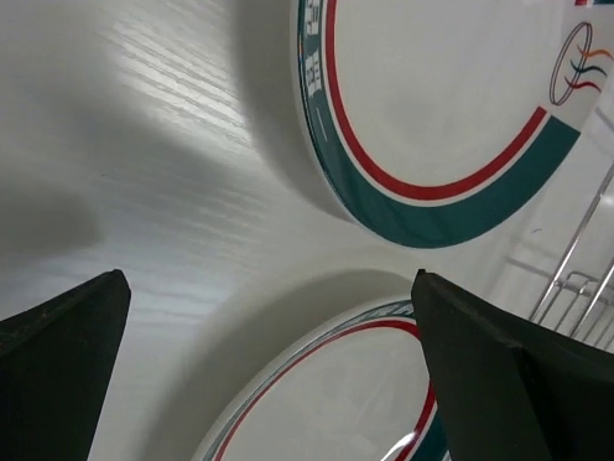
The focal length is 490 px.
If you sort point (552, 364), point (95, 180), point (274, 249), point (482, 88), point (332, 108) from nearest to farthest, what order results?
point (552, 364)
point (95, 180)
point (332, 108)
point (274, 249)
point (482, 88)

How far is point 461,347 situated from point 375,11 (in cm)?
12.8

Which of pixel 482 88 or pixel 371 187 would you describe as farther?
pixel 482 88

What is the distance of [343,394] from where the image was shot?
0.849 ft

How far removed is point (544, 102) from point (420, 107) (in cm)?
8.5

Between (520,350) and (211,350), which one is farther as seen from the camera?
(211,350)

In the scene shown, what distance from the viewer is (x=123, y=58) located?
0.450 feet

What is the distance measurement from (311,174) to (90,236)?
0.281 ft

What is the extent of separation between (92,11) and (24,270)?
3.10 inches

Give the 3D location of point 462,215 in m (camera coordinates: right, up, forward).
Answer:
(0.075, 0.008, 0.236)

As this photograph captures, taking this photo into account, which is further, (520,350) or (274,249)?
(274,249)

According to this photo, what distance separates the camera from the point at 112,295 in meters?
0.133

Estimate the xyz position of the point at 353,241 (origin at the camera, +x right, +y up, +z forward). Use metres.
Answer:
(0.021, -0.005, 0.223)

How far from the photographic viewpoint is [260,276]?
0.655 ft

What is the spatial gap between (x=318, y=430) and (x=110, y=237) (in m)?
0.163

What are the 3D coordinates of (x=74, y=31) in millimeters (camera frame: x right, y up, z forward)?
(-63, 54, 128)

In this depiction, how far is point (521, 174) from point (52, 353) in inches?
9.06

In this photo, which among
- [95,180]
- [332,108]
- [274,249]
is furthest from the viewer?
[274,249]

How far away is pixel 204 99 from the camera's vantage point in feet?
0.512

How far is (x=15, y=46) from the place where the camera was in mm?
121

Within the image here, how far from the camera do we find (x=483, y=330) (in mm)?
96

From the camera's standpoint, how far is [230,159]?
0.558 ft

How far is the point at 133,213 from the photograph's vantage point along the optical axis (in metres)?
0.157
